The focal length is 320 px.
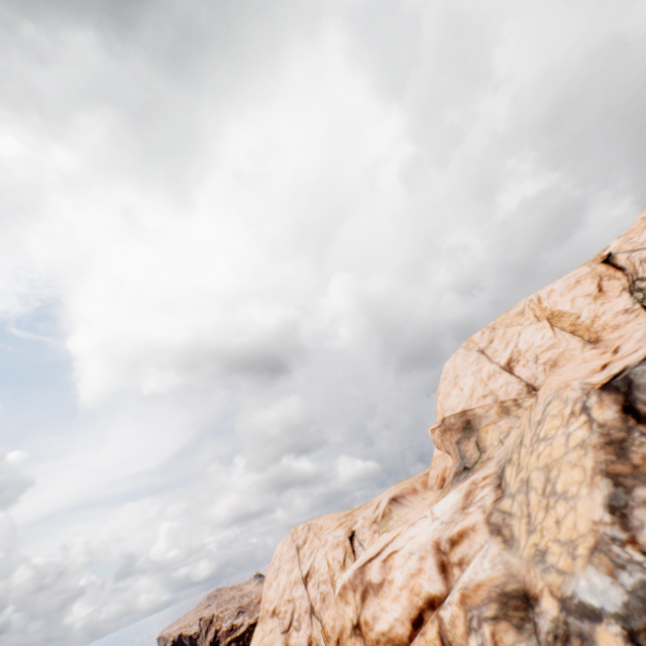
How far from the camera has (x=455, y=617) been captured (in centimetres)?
1138

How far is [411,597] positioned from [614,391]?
38.0 feet

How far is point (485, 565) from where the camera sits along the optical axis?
11.6m

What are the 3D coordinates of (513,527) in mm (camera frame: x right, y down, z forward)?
(7161, 7693, 12156)

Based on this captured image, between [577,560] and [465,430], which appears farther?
[465,430]

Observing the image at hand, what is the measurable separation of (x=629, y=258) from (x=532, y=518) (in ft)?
76.1

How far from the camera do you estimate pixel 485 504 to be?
14039 mm

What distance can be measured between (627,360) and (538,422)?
3850mm

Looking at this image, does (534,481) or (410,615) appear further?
(410,615)

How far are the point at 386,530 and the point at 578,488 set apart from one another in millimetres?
26768

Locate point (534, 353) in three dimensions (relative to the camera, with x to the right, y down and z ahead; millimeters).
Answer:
(20510, 2986, 31328)

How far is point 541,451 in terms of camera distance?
12.1m

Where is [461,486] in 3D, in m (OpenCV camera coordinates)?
(6.99, 8.21, 16.27)

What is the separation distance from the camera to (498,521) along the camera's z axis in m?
12.8

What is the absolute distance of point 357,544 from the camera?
36000 millimetres

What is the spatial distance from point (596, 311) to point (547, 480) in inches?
819

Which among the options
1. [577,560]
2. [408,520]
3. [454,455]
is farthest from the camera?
[454,455]

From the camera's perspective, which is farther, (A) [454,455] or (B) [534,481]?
(A) [454,455]

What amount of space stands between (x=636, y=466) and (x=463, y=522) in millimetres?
7055

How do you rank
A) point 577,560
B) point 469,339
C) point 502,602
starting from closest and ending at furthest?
point 577,560, point 502,602, point 469,339

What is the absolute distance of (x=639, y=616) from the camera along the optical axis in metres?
7.36

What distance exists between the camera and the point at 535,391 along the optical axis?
3017 centimetres

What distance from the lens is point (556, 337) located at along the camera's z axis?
29516 millimetres
